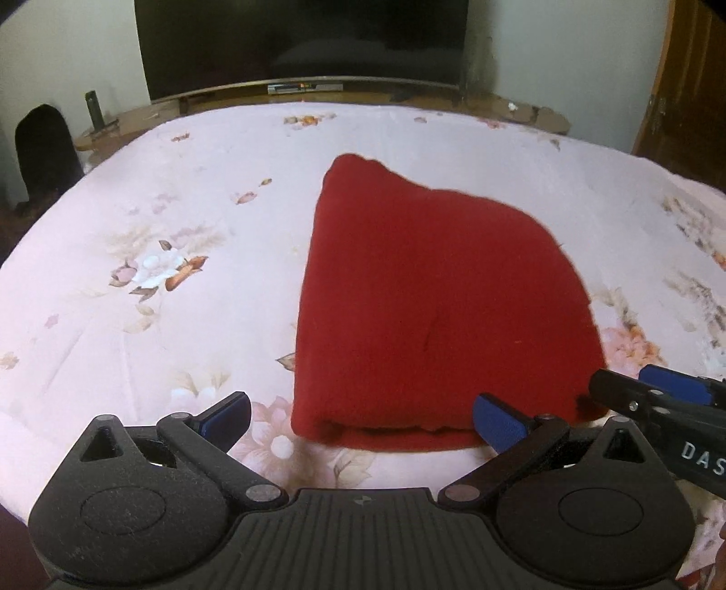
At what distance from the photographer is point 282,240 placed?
0.333 meters

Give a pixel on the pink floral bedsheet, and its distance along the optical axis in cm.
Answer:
(159, 236), 33.4 cm

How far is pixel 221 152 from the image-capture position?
484 millimetres

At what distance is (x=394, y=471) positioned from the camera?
0.630 ft

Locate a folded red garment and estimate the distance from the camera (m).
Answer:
[436, 309], 0.223 m

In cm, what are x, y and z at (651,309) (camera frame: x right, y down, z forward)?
(34.2, -0.4, 29.2)

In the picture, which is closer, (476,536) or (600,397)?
(476,536)

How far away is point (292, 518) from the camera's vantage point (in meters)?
0.053

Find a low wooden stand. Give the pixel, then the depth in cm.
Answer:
[363,97], 98.3 cm

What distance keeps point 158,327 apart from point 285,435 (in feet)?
0.497

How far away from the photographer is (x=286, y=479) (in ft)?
0.606

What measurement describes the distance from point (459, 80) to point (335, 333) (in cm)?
114.6

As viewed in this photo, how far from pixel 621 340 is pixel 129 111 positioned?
2.000m

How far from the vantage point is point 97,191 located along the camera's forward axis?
417 mm

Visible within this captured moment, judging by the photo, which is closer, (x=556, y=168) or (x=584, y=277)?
(x=584, y=277)

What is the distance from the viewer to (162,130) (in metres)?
0.595

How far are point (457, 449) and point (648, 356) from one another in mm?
235

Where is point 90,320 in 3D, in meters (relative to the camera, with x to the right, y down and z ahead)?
(-0.265, 0.007, 0.252)

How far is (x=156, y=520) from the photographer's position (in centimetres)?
4.5

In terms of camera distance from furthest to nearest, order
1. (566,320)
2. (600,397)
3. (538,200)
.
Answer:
(538,200)
(566,320)
(600,397)
